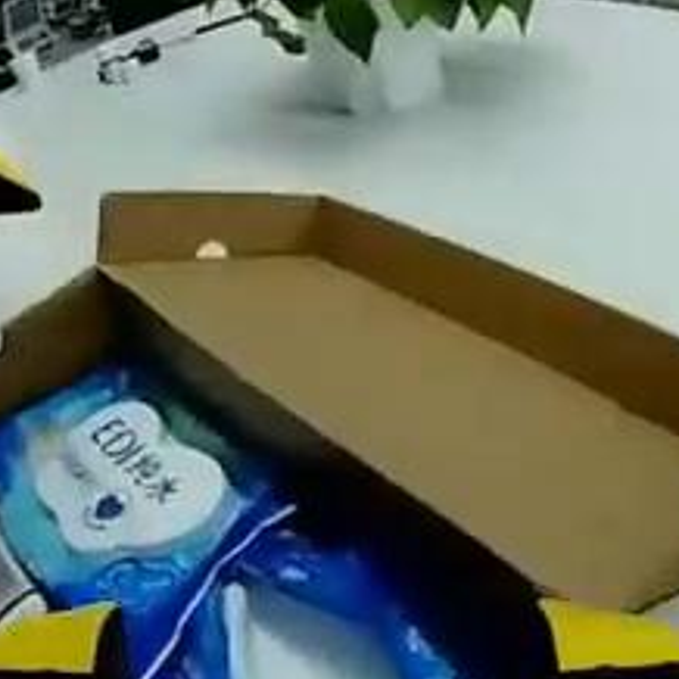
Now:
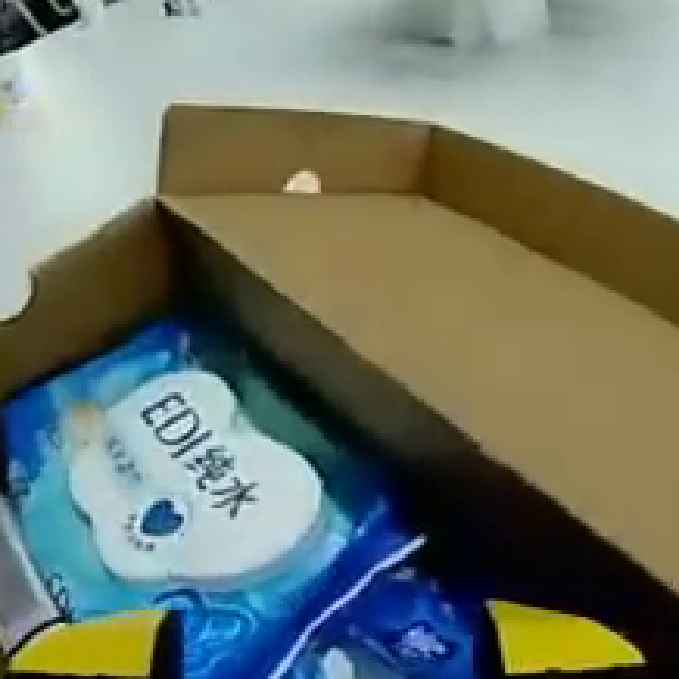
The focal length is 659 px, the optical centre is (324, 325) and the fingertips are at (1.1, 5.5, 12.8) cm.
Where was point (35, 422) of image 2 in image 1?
[7, 445]
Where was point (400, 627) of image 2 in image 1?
[279, 565]
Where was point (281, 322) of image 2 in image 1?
[196, 363]
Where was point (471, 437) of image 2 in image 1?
[335, 441]
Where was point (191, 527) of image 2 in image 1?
[131, 512]
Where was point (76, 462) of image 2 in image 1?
[41, 474]
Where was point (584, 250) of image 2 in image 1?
[439, 294]
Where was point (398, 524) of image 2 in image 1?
[277, 498]
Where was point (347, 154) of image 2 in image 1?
[249, 224]
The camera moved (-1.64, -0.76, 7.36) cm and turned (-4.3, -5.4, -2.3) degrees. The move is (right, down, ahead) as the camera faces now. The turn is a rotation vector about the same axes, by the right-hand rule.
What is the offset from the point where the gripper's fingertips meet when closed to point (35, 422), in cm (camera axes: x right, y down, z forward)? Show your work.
In image 1: (7, 445)
Lens distortion: too large to triangulate
Depth by eye: about 25.2 cm
Right of the camera: about -11.9 cm
Down from the camera: about 4.0 cm
Offset = (right, down, depth) - fingertips = (-11.9, 4.0, 25.2) - (1.1, 5.5, 12.8) = (-13.0, -1.5, 12.4) cm
Between the fingers? no
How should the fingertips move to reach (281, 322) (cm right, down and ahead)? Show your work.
In image 1: (196, 363)
Lens distortion: too large to triangulate
Depth by eye: about 20.2 cm
Right of the camera = (x - centre x) * depth / focal length = (281 - 324) * 20.2 / 659 = -1.3 cm
Down from the camera = (y - centre y) * depth / focal length = (322 - 325) * 20.2 / 659 = -0.1 cm
Offset = (right, down, depth) - fingertips = (-1.3, -0.1, 20.2) - (1.1, 5.5, 12.8) = (-2.4, -5.6, 7.4) cm
Between the fingers? no
